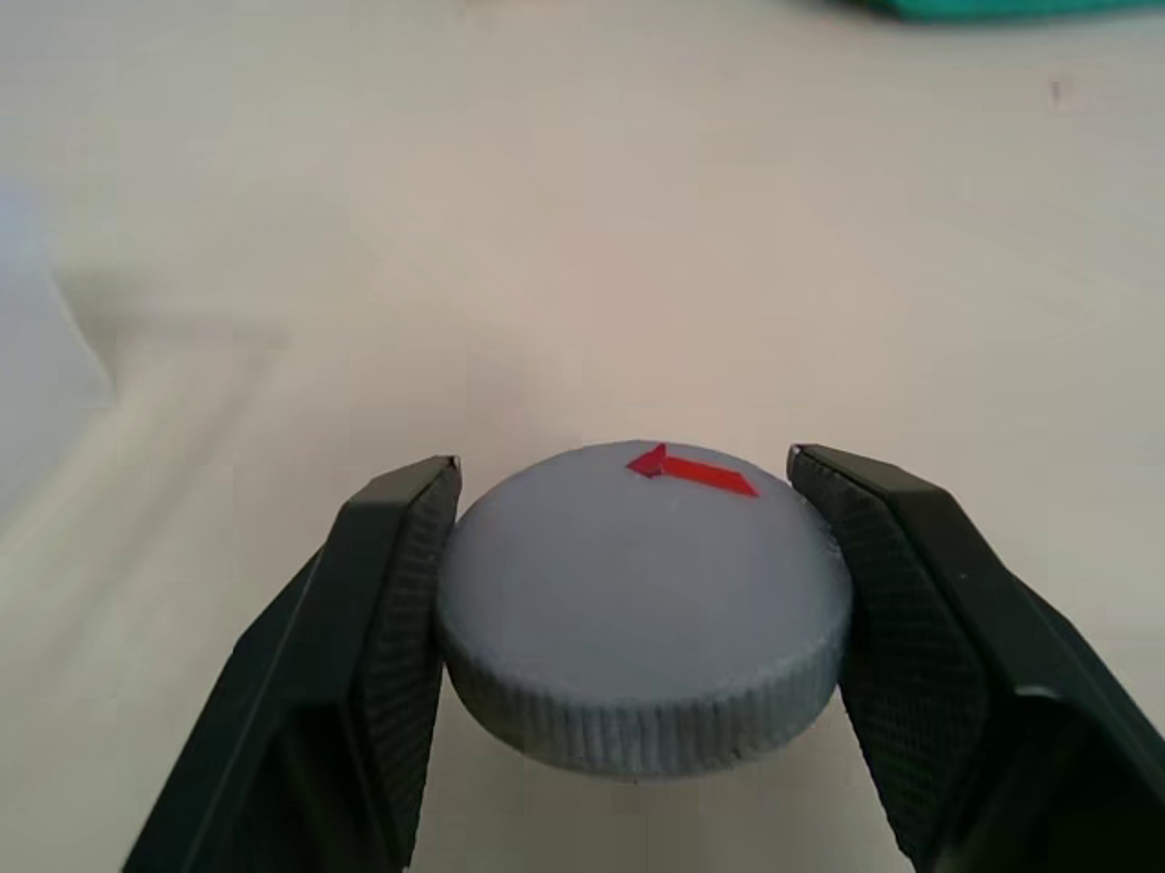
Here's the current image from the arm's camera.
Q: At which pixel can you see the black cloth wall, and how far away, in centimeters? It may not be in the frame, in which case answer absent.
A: absent
